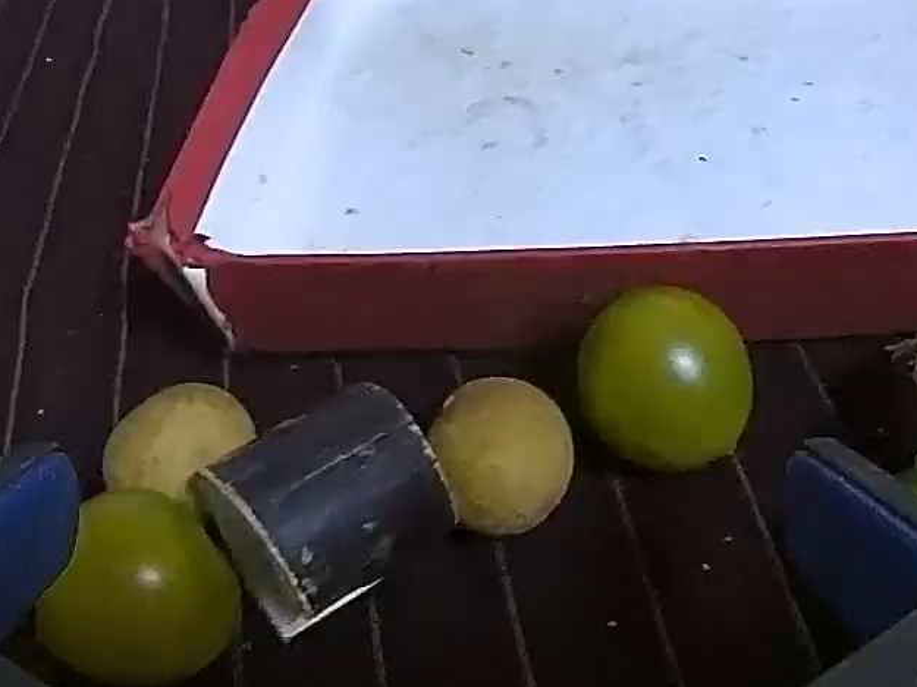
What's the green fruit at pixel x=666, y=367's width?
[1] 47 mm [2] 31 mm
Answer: [2] 31 mm
